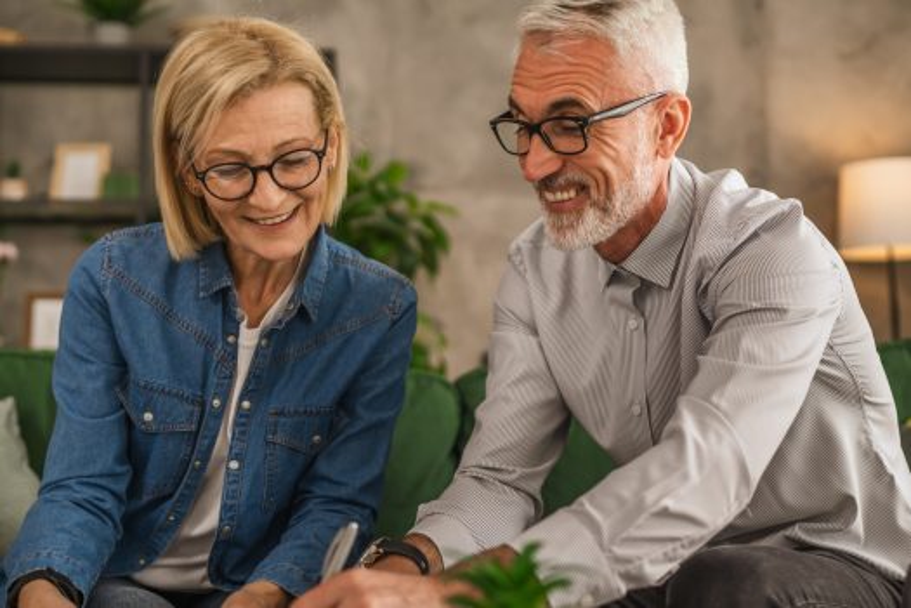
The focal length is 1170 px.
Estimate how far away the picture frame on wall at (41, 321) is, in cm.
457.4
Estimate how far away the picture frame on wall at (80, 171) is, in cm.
462.9
